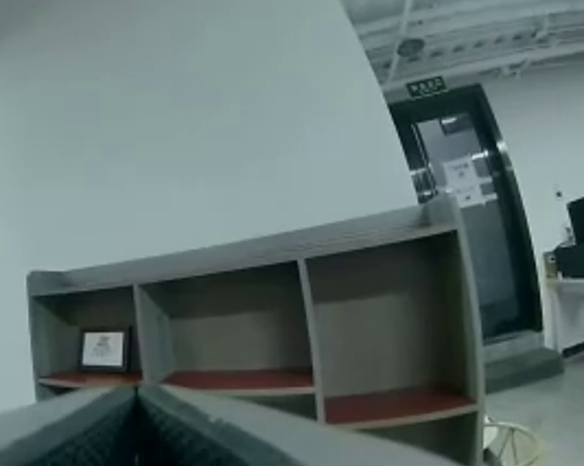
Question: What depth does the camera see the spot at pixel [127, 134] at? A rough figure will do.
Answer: The spot at pixel [127, 134] appears at a camera distance of 75 cm.

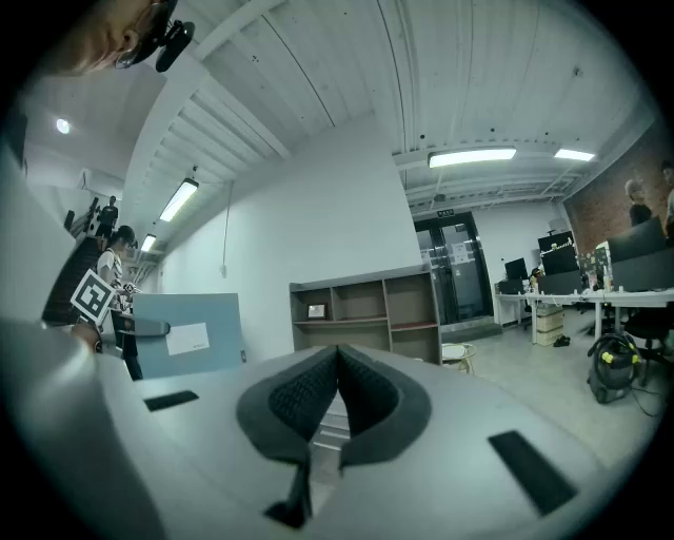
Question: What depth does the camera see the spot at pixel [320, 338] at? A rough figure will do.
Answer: The spot at pixel [320, 338] appears at a camera distance of 102 cm.

